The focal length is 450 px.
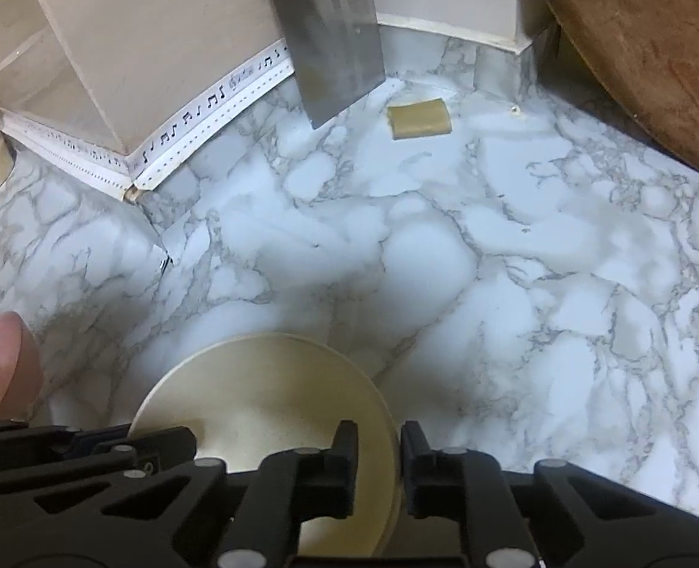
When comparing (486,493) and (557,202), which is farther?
(557,202)

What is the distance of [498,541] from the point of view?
2.25 inches

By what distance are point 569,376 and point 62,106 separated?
1.232 feet

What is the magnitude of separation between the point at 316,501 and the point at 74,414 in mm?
238

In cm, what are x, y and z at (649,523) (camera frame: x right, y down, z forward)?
(4.9, 3.8, 5.4)

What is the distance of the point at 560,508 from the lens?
2.62 inches

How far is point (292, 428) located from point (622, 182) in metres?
0.277

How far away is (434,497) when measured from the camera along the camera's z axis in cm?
9.1

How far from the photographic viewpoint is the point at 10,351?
0.216m

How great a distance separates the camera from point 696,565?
0.041 meters

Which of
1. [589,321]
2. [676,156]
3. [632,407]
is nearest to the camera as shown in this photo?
[632,407]

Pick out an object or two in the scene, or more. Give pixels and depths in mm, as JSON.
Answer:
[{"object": "cleaver blade", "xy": [327, 18], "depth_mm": 314}, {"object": "small yellow sponge", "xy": [419, 119], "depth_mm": 330}]

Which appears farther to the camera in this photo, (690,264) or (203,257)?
(203,257)

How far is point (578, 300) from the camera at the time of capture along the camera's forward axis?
235mm

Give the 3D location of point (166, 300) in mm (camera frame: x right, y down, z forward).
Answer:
(-123, 10, 288)

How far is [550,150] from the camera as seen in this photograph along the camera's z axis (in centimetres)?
30.9

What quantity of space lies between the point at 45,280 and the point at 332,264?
0.260m

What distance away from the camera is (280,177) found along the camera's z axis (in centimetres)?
33.6
